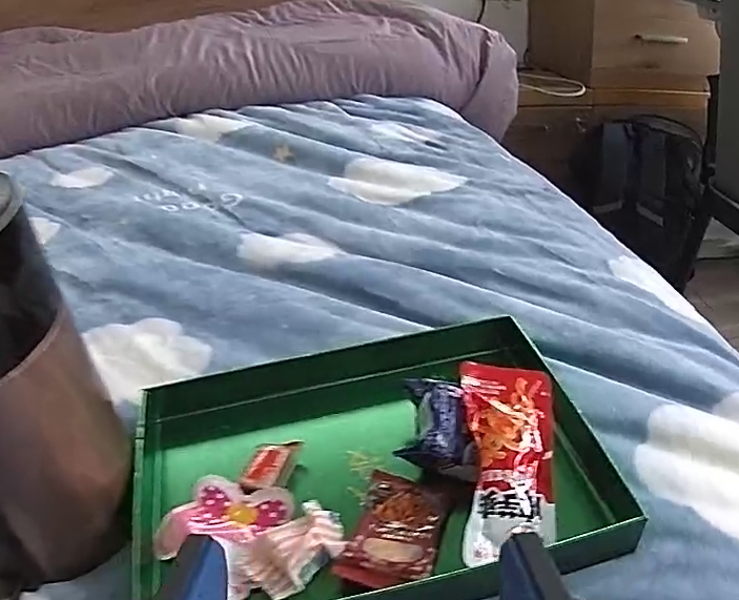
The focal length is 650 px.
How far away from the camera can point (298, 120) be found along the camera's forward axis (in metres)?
1.11

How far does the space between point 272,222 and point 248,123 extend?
0.40 m

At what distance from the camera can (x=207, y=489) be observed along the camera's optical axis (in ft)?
1.31

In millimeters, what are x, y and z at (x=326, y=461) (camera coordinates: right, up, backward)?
(-30, -112, -439)

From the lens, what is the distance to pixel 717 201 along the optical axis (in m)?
1.06

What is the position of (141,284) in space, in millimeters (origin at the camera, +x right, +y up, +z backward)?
(-238, 20, -650)

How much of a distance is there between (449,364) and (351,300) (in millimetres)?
129

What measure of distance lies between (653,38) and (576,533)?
1667 millimetres

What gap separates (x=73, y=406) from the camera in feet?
1.13

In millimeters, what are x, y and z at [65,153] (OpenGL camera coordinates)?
(-569, 290, -1112)

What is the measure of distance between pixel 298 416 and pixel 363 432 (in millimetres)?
54

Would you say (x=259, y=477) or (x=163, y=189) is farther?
(x=163, y=189)

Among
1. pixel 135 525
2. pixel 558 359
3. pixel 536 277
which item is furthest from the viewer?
pixel 536 277

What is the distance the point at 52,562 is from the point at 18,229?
21.2 centimetres

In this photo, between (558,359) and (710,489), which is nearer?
(710,489)

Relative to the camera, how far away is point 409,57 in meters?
1.27

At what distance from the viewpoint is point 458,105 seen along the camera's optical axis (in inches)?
51.88

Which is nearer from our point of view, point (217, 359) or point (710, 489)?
point (710, 489)

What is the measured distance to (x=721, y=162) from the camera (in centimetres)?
105.4

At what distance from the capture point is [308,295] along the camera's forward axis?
1.987 ft

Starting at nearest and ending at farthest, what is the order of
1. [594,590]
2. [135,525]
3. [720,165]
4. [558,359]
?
[594,590] → [135,525] → [558,359] → [720,165]

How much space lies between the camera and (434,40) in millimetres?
1293

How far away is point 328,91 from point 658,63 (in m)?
1.03
